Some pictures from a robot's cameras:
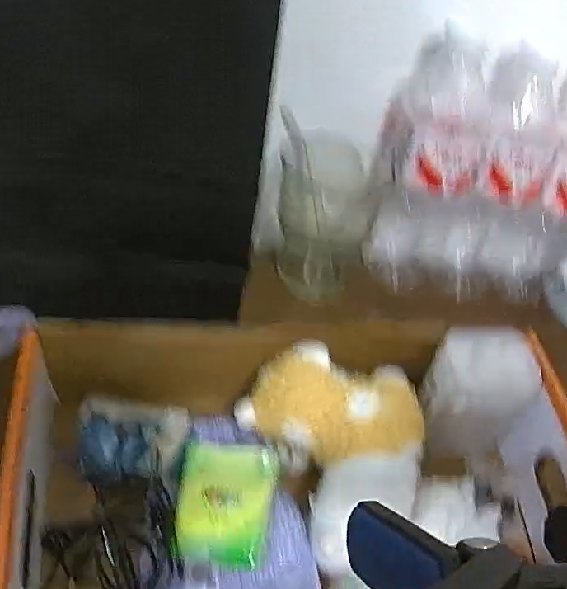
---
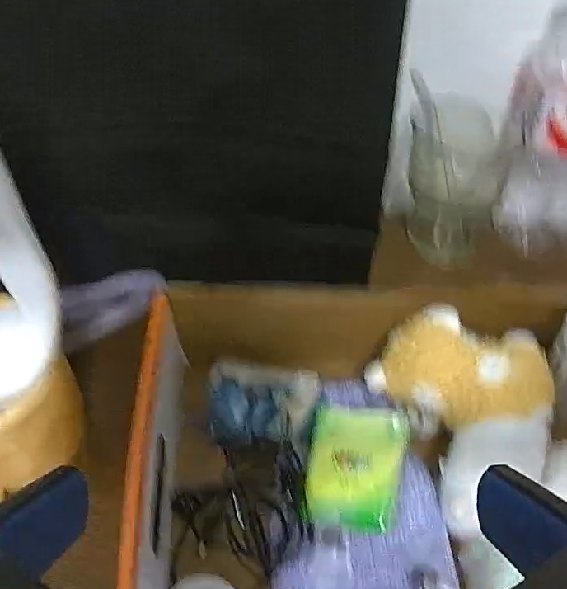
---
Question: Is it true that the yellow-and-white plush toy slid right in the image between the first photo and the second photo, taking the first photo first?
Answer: yes

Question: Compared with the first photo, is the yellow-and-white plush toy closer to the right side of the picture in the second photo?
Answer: yes

